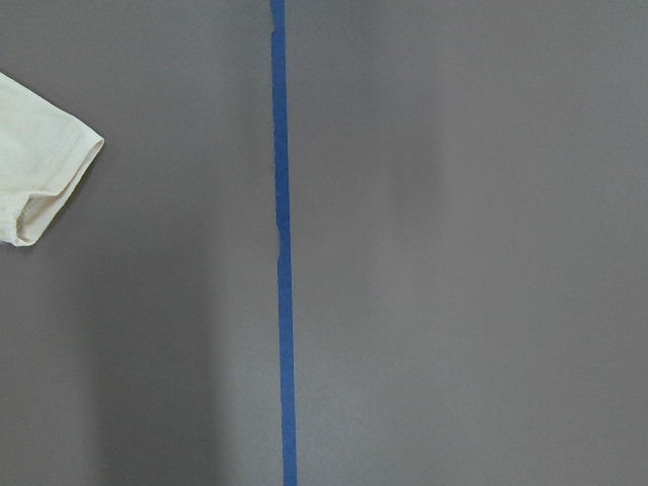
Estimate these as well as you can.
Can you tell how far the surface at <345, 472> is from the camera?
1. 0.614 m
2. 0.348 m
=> 2. 0.348 m
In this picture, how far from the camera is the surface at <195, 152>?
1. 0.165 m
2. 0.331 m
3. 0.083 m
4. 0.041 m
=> 2. 0.331 m
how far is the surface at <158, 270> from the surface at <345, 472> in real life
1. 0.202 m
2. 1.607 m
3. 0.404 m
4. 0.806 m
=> 1. 0.202 m
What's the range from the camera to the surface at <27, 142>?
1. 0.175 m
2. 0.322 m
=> 2. 0.322 m
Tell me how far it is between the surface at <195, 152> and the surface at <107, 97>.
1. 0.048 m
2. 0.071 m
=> 2. 0.071 m
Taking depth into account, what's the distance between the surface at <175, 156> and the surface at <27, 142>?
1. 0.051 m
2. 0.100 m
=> 2. 0.100 m
